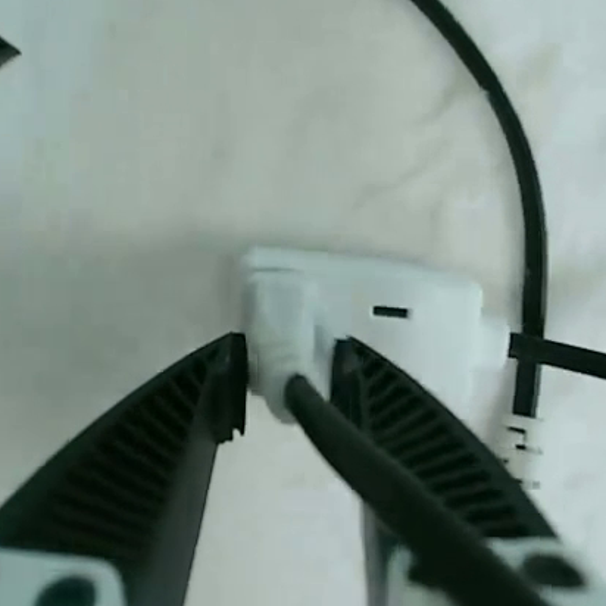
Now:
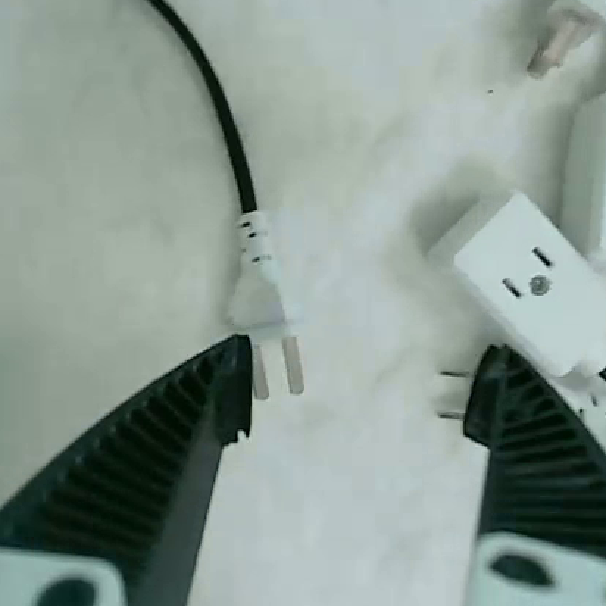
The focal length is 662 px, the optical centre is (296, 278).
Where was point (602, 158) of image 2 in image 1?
out of view
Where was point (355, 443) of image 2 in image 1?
out of view
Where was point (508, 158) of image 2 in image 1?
out of view
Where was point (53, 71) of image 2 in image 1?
[329, 161]
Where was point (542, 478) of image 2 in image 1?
on the gripper
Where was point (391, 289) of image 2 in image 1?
out of view
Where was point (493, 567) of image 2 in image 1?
on the gripper
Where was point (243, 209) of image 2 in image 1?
[512, 405]
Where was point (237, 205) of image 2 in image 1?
[503, 393]
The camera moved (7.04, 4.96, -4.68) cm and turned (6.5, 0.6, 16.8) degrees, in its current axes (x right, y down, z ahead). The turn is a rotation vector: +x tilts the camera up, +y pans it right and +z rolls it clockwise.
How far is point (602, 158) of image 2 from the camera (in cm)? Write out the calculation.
In image 1: out of view, so can't triangulate
Depth ≈ 18.1 cm
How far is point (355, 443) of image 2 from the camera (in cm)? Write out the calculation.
In image 1: out of view, so can't triangulate
Depth ≈ 19.5 cm
